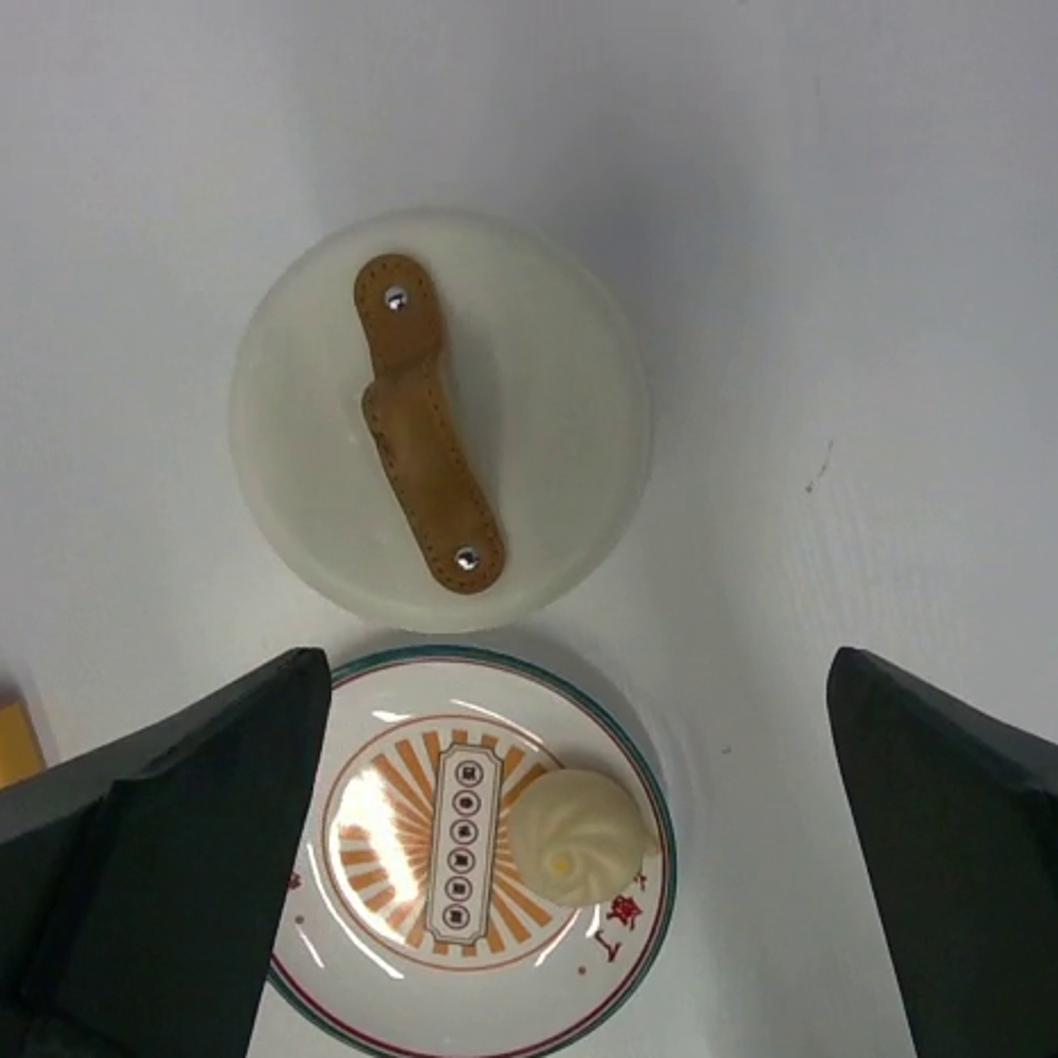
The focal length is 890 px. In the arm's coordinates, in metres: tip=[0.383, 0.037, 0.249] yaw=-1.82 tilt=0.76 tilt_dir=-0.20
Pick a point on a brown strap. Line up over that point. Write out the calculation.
Brown strap: at (407, 402)
Where the gripper would land: (609, 539)
Error right in the picture: about -0.039 m
Error up in the picture: about 0.048 m
Picture right, in the arm's axes = (cos(yaw), sin(yaw)) = (cos(-1.82), sin(-1.82)) = (-0.247, -0.969)
Picture up, in the arm's axes = (-sin(yaw), cos(yaw)) = (0.969, -0.247)
Move = error right * picture right + error up * picture up = -0.039 * (-0.247, -0.969) + 0.048 * (0.969, -0.247) = (0.056, 0.026) m
New position = tip + move = (0.383, 0.037) + (0.056, 0.026) = (0.439, 0.063) m
Length of the move = sqrt(0.056^2 + 0.026^2) = 0.062 m
Lined up to begin with (within 0.02 m)? 0.062 >= 0.02, so no
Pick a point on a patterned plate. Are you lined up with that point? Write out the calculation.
Patterned plate: at (418, 952)
Where the gripper would land: (609, 539)
Error right in the picture: about -0.089 m
Error up in the picture: about -0.192 m
Picture right, in the arm's axes = (cos(yaw), sin(yaw)) = (cos(-1.82), sin(-1.82)) = (-0.247, -0.969)
Picture up, in the arm's axes = (-sin(yaw), cos(yaw)) = (0.969, -0.247)
Move = error right * picture right + error up * picture up = -0.089 * (-0.247, -0.969) + (-0.192) * (0.969, -0.247) = (-0.164, 0.134) m
New position = tip + move = (0.383, 0.037) + (-0.164, 0.134) = (0.219, 0.171) m
Length of the move = sqrt((-0.164)^2 + 0.134^2) = 0.212 m
Lined up (within 0.02 m)? 0.212 >= 0.02, so no
